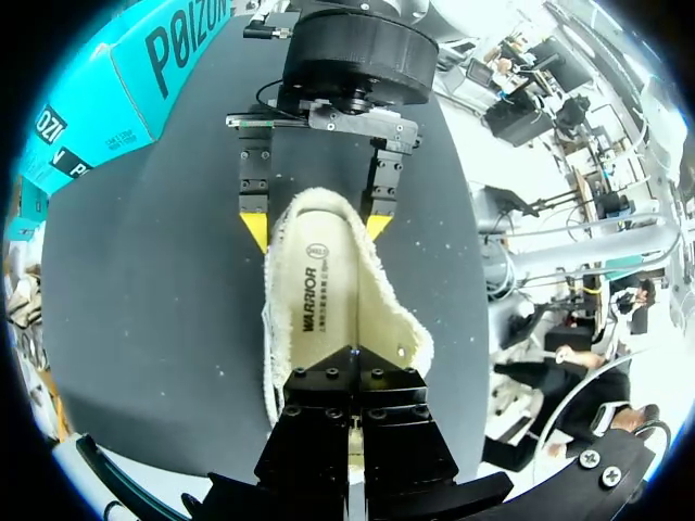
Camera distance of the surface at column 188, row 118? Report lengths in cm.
About 17.2 cm.

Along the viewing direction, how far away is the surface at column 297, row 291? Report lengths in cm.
About 16.5 cm.

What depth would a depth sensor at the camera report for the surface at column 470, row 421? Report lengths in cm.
About 25.5 cm.

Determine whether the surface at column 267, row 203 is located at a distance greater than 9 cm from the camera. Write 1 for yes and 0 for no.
1

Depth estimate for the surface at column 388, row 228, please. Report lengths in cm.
About 23.8 cm.

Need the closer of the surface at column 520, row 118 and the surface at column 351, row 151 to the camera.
The surface at column 351, row 151.

